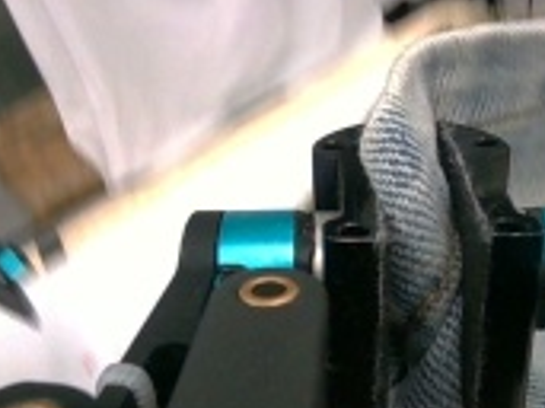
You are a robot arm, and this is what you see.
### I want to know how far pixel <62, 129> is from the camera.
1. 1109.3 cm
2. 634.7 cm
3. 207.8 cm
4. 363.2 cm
3.

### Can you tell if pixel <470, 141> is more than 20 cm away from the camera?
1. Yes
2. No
2.

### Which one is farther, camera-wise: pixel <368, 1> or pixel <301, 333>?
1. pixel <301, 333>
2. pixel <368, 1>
2.

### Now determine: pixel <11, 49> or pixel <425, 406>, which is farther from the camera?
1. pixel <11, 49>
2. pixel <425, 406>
1.

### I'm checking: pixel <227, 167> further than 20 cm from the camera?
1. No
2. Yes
2.

